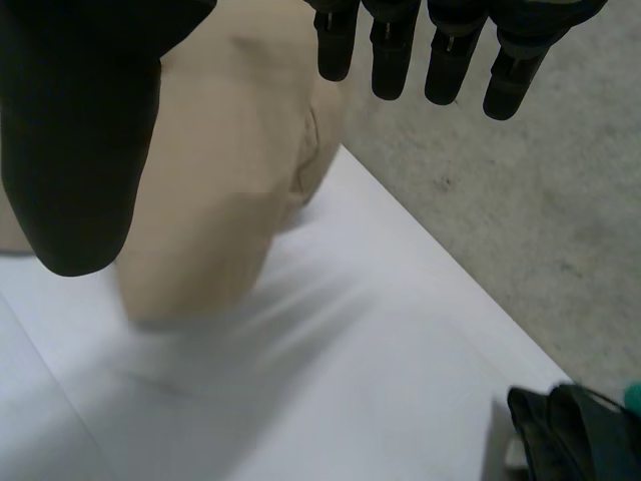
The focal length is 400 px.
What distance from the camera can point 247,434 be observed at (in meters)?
0.217

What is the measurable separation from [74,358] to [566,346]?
2.012 ft

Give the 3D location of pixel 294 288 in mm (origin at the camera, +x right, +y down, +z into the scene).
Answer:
(-18, 42, 325)

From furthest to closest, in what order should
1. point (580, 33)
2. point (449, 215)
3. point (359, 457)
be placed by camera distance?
point (449, 215)
point (580, 33)
point (359, 457)

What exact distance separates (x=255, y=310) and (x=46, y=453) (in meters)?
0.143

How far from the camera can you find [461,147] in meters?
0.584

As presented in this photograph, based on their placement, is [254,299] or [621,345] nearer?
[254,299]

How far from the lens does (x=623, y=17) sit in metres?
0.461

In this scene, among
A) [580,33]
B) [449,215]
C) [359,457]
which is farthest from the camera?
[449,215]

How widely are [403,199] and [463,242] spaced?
0.376 ft

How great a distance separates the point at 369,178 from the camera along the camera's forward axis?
63.3cm

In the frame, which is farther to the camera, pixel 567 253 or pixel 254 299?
pixel 567 253

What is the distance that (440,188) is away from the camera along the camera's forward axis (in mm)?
611

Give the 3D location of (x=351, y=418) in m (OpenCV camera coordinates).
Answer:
(0.023, 0.123, 0.266)

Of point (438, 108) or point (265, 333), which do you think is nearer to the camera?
point (265, 333)

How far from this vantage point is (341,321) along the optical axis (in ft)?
1.085

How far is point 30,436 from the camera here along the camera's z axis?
16.2 centimetres

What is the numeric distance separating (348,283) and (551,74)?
398 mm

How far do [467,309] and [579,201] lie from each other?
0.688 feet

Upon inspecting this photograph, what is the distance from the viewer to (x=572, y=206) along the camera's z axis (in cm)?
52.7

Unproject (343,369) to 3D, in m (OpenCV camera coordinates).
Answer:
(0.019, 0.098, 0.293)

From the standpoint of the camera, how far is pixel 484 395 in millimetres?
384

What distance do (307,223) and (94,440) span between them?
0.904 ft
